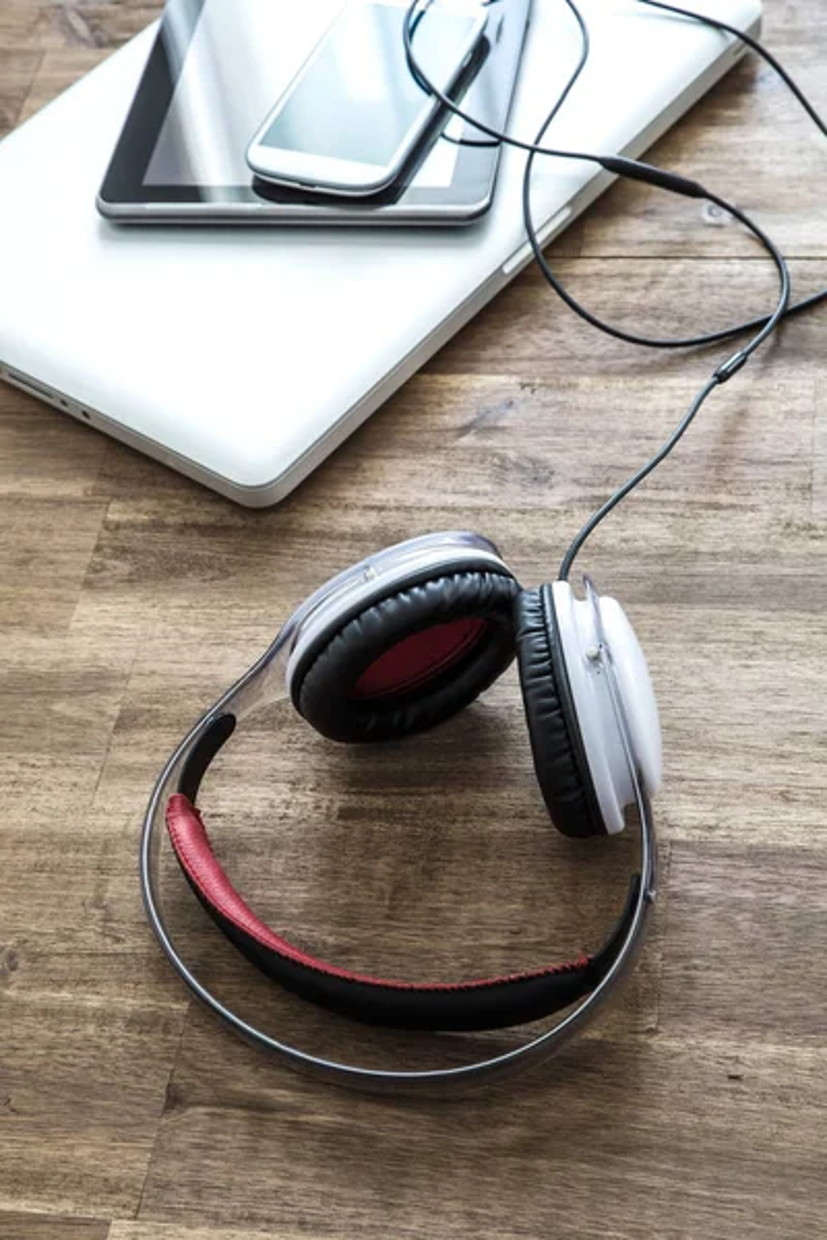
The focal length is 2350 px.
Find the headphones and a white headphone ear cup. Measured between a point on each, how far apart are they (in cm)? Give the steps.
Headphones: at (404, 691), depth ~ 78.8 cm
White headphone ear cup: at (553, 718), depth ~ 72.3 cm
Offset across the image ~ 4.6 cm
Depth offset = 78.8 - 72.3 = 6.5 cm
Distance = sqrt(offset across the image**2 + depth offset**2) = sqrt(4.6**2 + 6.5**2) = 8.0 cm
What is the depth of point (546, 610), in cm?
73.9
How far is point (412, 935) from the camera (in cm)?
77.4
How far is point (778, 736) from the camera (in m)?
0.79
